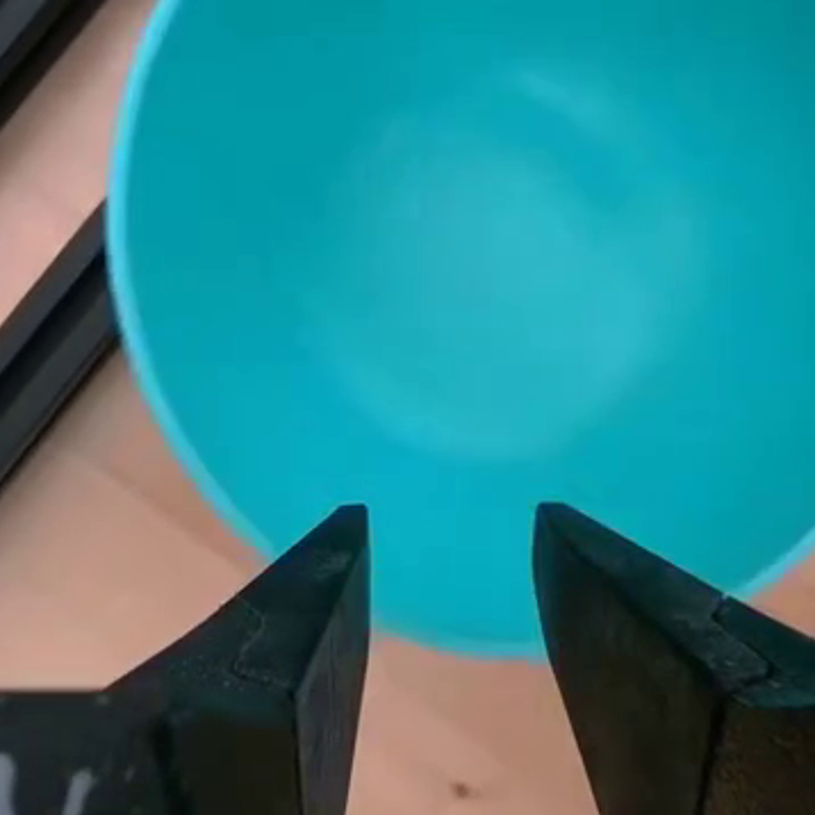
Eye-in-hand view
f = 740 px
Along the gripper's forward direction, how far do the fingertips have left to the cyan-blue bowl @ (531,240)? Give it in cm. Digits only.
9.9
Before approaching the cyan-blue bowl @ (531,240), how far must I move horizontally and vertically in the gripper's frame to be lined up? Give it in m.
right by 0.026; up by 0.033
